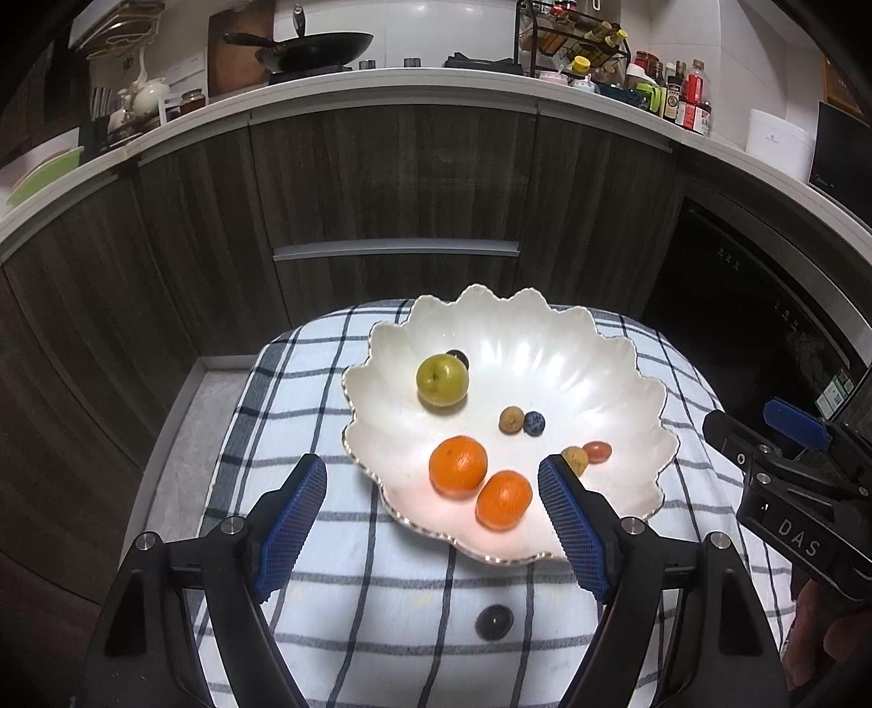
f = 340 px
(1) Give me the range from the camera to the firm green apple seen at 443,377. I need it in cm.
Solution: 29cm.
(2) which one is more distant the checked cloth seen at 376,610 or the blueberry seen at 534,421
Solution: The blueberry.
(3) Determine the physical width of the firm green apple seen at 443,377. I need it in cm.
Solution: 5cm.
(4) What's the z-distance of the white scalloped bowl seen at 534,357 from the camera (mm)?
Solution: 354mm.
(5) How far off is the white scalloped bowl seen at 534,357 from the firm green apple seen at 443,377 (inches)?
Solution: 5in.
